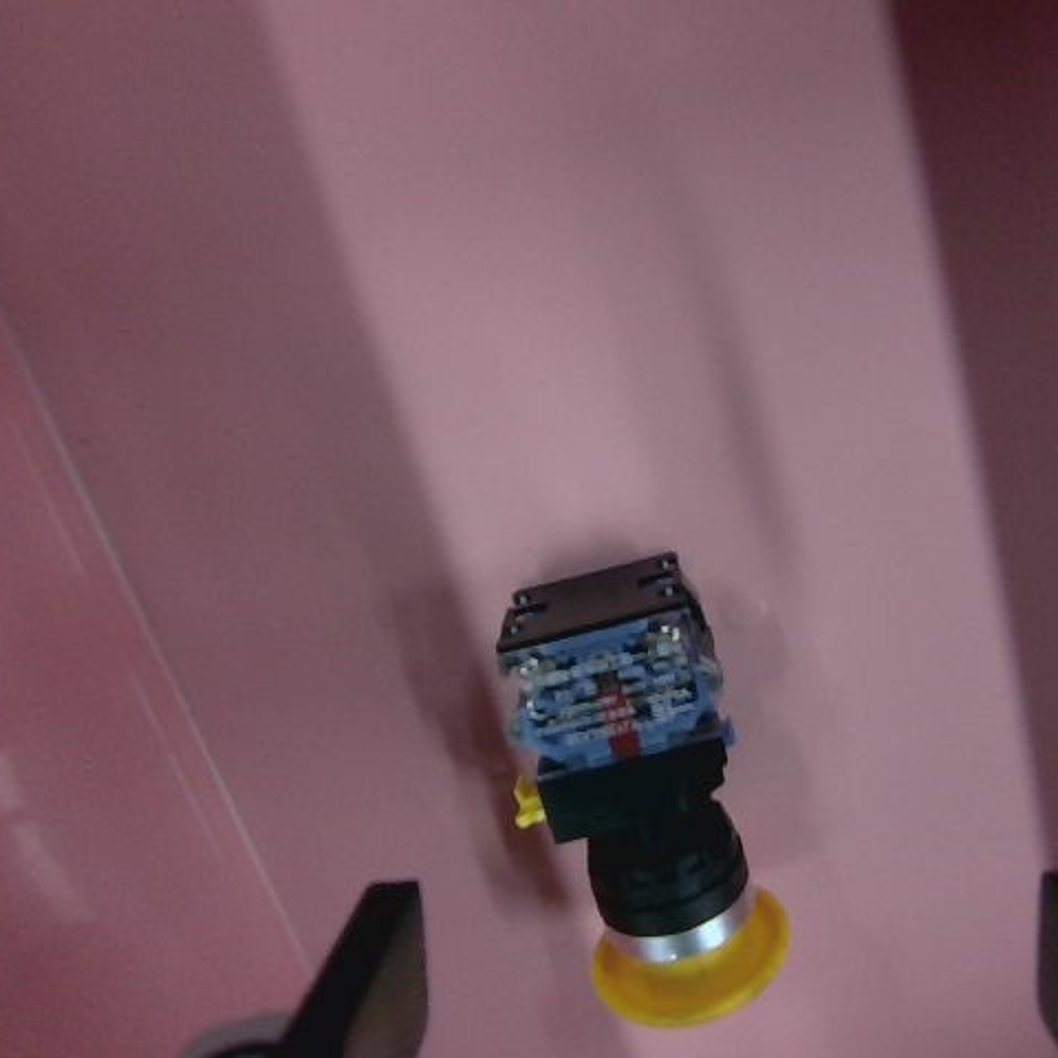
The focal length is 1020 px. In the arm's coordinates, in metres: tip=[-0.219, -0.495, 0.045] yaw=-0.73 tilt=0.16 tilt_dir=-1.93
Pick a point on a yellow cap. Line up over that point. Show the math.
Yellow cap: at (695, 990)
Spot straight below the gripper: (709, 833)
Error right in the image ~ -0.004 m
Error up in the image ~ -0.029 m
Image right, in the arm's axes = (cos(yaw), sin(yaw)) = (cos(-0.73), sin(-0.73)) = (0.745, -0.667)
Image up, in the arm's axes = (-sin(yaw), cos(yaw)) = (0.667, 0.745)
Move = error right * image right + error up * image up = -0.004 * (0.745, -0.667) + (-0.029) * (0.667, 0.745) = (-0.022, -0.019) m
New position = tip + move = (-0.219, -0.495) + (-0.022, -0.019) = (-0.241, -0.514) m
Length of the move = sqrt((-0.022)**2 + (-0.019)**2) = 0.029 m
Lined up to begin with (within 0.02 m)? 0.029 >= 0.02, so no
